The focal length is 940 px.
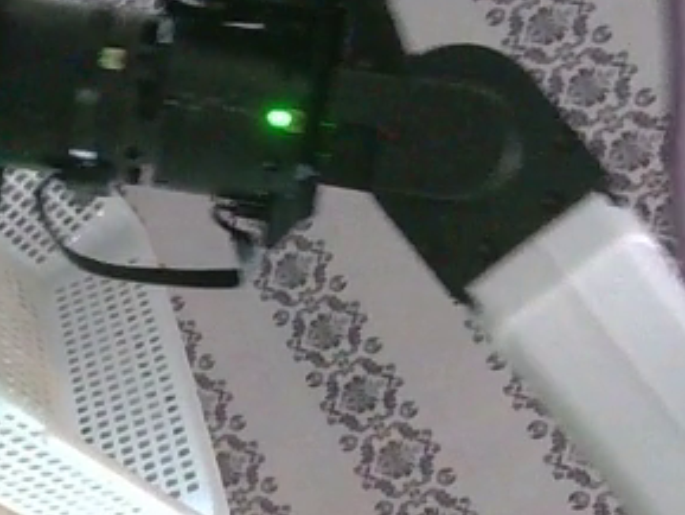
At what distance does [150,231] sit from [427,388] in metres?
0.282

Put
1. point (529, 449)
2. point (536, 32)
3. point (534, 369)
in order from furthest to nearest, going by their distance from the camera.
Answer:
point (536, 32)
point (529, 449)
point (534, 369)

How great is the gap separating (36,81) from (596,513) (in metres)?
0.565

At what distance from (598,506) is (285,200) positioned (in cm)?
50.0

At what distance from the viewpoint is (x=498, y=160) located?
274mm

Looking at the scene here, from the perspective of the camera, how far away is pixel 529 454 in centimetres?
72.7

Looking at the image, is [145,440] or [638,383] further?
[145,440]

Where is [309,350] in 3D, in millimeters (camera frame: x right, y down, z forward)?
(-28, 77, 780)

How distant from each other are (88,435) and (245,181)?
0.450 m

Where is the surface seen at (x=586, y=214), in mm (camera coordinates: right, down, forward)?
(69, -12, 286)

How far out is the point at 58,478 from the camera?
1.724 ft

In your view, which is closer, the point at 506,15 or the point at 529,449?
the point at 529,449

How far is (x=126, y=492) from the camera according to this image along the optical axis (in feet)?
1.782

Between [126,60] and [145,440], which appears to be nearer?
[126,60]

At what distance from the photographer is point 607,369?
0.293m

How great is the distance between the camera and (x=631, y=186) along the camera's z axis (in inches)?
29.26

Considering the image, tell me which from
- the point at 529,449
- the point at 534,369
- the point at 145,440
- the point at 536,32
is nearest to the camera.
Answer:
the point at 534,369

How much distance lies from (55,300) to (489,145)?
23.15 inches

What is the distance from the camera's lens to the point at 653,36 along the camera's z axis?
29.83 inches

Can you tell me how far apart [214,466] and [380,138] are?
0.431 m

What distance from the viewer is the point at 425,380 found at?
754mm

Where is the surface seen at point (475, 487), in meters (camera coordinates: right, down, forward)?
(0.102, 0.178, 0.731)

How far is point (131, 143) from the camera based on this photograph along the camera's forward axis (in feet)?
0.951
